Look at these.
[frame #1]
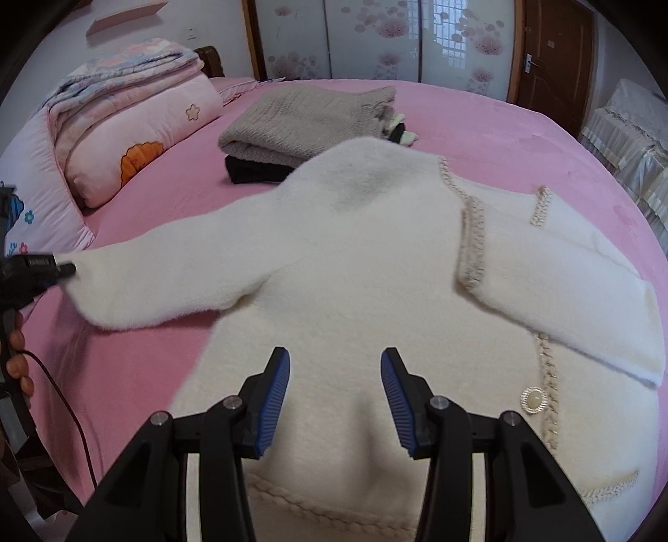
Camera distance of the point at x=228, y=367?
17.9 centimetres
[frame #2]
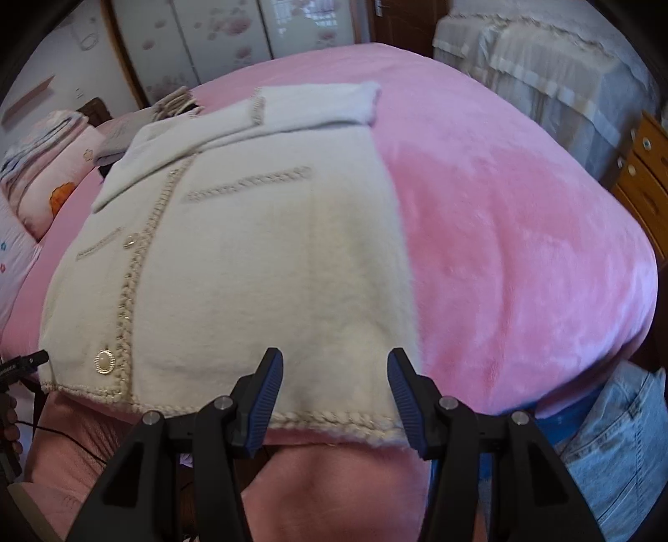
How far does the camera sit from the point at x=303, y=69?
58.7 centimetres
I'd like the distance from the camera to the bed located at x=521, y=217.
16.7 centimetres
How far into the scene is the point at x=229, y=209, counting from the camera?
21.0 centimetres
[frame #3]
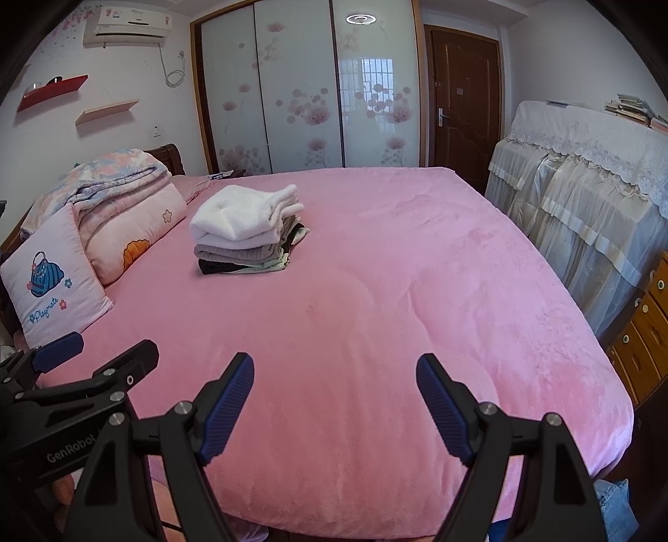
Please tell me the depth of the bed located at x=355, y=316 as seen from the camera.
48.4 centimetres
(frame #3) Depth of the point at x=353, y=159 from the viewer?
209.7 centimetres
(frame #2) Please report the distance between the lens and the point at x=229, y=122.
35.6 centimetres
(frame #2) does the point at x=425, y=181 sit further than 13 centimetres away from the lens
yes
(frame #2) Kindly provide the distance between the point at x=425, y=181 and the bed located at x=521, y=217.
9.2 centimetres
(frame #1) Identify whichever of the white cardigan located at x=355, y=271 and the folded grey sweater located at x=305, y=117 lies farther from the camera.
the folded grey sweater
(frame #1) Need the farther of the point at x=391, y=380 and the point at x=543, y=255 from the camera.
the point at x=543, y=255
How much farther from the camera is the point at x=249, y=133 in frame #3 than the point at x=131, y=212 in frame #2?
176.5 centimetres
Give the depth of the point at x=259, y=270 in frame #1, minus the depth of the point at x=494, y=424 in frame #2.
16.3 centimetres
